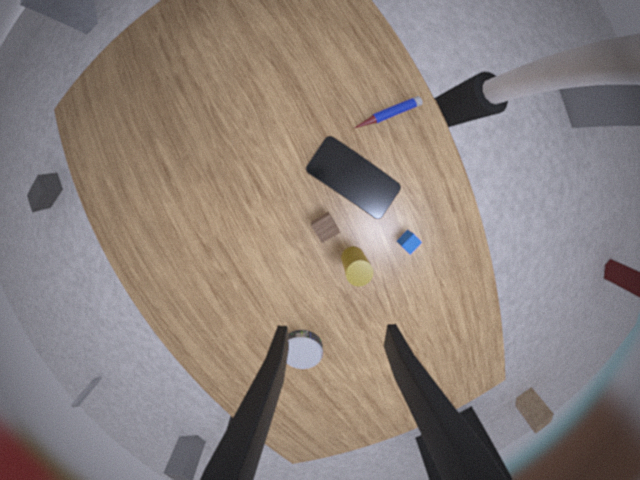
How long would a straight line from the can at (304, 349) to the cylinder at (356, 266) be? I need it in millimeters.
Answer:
~212 millimeters
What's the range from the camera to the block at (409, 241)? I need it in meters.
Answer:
Roughly 0.416 meters from the viewpoint.
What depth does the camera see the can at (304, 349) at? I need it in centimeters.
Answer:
Its depth is about 46.8 centimeters.
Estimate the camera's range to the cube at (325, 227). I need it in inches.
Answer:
The cube at (325, 227) sits about 16.1 inches away.
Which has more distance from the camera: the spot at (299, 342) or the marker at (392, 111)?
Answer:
I think the spot at (299, 342).
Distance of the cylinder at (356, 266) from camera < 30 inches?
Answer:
Yes.
